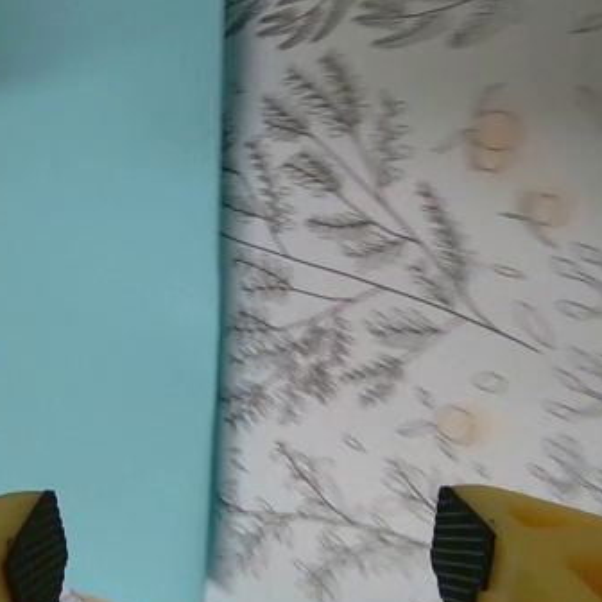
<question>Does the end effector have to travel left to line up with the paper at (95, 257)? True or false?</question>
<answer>true</answer>
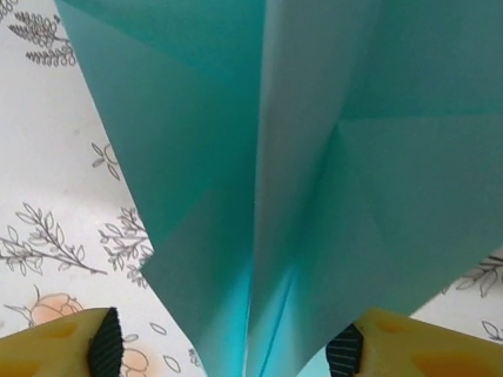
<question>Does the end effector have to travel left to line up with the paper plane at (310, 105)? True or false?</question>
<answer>false</answer>
